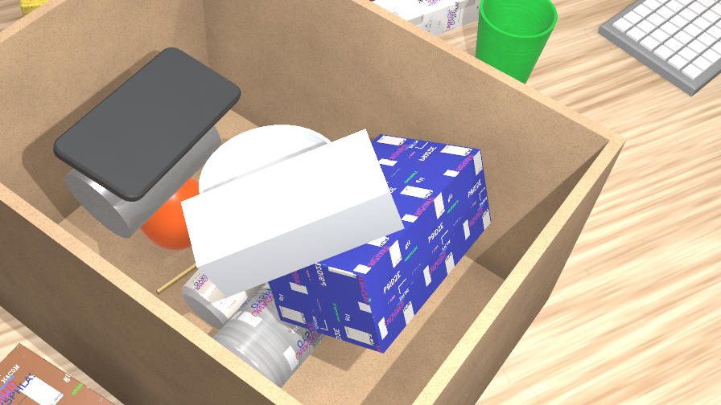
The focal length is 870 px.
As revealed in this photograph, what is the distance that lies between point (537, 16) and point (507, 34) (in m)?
0.072

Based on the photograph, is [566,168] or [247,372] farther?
[566,168]

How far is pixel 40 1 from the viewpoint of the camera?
90.8 cm

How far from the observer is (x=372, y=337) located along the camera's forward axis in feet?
1.966

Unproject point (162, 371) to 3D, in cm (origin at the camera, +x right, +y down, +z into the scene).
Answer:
(-12.7, 10.9, 55.8)

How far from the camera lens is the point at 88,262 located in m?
0.509

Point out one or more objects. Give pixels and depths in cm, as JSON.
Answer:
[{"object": "cup", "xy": [517, 22], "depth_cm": 90.5}, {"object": "block", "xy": [290, 214], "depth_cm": 53.4}, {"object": "box", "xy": [398, 261], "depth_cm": 59.9}]

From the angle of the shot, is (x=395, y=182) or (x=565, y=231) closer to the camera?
(x=565, y=231)

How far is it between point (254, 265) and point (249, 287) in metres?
0.029

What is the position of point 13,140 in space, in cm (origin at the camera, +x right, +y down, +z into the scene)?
(-27.0, -4.9, 67.4)

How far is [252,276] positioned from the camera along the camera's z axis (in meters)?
0.564

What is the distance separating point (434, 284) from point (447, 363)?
0.531 feet

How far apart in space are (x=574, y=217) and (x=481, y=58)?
343 mm

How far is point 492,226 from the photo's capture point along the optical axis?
0.742m

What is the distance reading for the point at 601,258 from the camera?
808 millimetres

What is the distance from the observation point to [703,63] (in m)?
0.955

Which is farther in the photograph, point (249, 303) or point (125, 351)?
point (249, 303)

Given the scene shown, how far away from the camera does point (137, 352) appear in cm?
56.5
